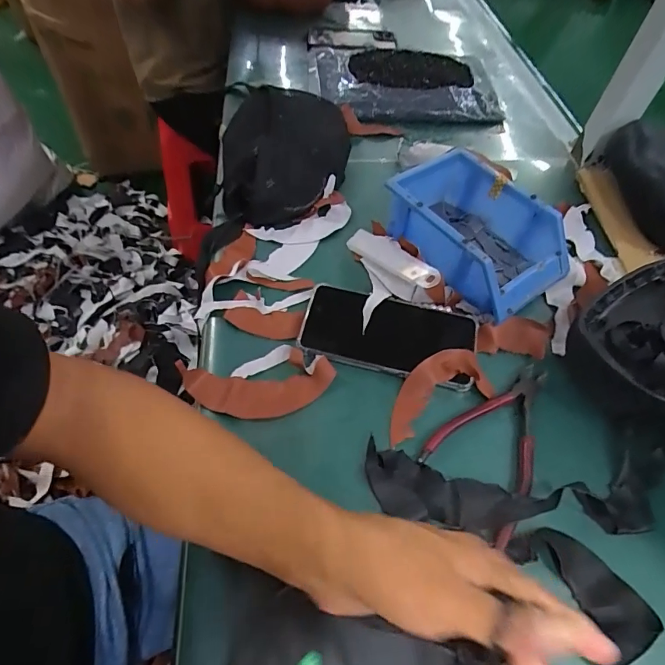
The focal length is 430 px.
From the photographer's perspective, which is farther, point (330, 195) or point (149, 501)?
point (330, 195)

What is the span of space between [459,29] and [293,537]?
123.8 cm

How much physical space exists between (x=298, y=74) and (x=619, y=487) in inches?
30.94

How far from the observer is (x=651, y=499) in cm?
35.1

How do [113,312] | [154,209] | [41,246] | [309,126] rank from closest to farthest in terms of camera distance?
[309,126], [113,312], [41,246], [154,209]

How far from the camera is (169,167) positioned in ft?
4.07

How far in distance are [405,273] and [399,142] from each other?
297 mm

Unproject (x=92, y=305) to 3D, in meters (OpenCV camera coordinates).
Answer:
(-0.647, -0.073, 1.170)

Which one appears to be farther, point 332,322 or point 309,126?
point 309,126

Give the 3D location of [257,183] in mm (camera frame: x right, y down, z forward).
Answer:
(-87, -171, 499)

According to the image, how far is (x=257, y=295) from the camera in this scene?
0.44 m

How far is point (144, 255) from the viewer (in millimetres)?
1401

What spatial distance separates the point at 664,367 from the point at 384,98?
54.3 cm

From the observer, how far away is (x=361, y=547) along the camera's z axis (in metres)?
0.21

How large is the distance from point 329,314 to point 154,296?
0.89m

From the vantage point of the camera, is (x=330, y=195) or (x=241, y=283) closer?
(x=241, y=283)

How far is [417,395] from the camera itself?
1.280 ft

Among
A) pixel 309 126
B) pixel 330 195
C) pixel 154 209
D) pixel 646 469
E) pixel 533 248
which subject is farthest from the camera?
pixel 154 209

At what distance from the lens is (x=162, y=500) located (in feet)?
0.84

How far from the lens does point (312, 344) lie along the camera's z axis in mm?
408

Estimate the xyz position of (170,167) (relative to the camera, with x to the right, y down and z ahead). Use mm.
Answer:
(-461, -467, 1231)

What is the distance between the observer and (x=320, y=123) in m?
0.64

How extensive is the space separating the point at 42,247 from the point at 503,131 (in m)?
1.42
